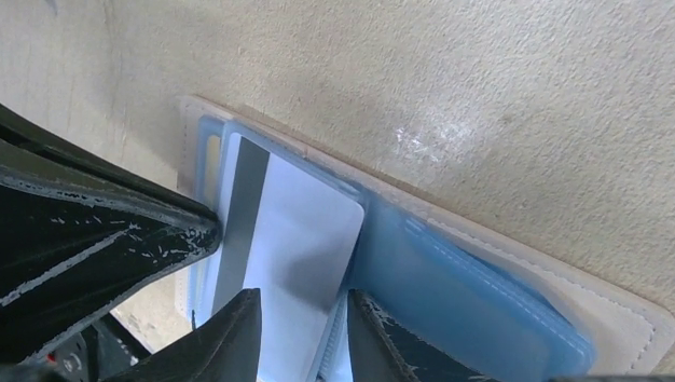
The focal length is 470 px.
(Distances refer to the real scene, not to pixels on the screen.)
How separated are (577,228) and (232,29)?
11.4cm

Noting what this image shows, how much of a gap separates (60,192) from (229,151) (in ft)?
0.190

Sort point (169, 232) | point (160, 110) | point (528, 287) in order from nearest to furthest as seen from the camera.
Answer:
point (528, 287), point (169, 232), point (160, 110)

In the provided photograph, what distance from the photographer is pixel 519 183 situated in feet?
0.369

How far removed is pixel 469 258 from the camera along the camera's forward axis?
0.401 feet

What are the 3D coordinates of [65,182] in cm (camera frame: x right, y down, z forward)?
(-6.9, -0.2, 11.4)

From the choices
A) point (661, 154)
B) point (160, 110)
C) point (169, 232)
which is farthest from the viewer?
point (160, 110)

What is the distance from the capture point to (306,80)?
139mm

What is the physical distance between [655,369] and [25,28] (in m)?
0.288

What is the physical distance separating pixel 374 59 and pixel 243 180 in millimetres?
61

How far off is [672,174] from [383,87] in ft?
0.216

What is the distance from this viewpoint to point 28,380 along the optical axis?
3.0cm

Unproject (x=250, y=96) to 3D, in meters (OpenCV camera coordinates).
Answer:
(-0.029, -0.031, 0.154)

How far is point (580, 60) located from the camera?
3.87 inches

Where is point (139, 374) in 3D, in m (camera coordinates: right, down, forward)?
(-0.032, 0.030, 0.073)

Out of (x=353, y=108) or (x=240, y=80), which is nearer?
(x=353, y=108)

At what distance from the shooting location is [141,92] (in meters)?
0.188

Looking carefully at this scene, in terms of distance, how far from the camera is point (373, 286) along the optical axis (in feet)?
0.467

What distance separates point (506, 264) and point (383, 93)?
5.4 cm

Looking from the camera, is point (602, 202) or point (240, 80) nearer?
point (602, 202)

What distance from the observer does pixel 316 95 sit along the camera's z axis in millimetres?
139

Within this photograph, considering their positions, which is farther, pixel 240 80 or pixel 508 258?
pixel 240 80

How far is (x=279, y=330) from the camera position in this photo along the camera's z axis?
0.169m
